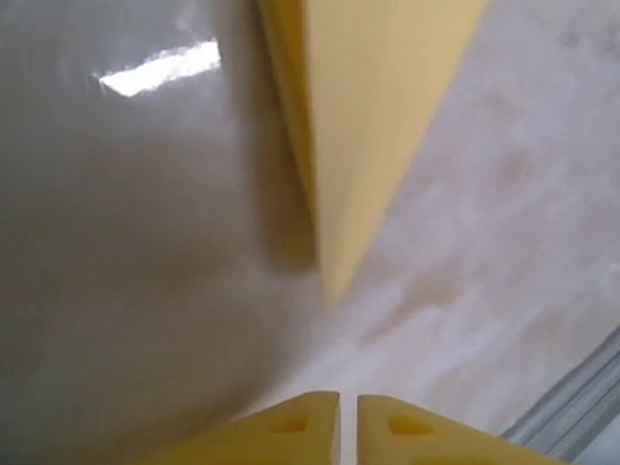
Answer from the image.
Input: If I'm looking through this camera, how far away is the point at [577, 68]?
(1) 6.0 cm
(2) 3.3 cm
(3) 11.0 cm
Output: 3
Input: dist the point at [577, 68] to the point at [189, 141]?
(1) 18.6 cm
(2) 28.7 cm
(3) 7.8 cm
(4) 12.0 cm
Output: 3
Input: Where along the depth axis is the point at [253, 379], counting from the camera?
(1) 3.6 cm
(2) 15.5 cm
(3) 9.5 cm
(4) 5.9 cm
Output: 3
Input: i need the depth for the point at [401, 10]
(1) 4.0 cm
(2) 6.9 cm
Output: 2
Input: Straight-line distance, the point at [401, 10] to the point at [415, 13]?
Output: 0.3 cm
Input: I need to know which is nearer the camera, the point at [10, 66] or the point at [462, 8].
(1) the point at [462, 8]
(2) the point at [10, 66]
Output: 2
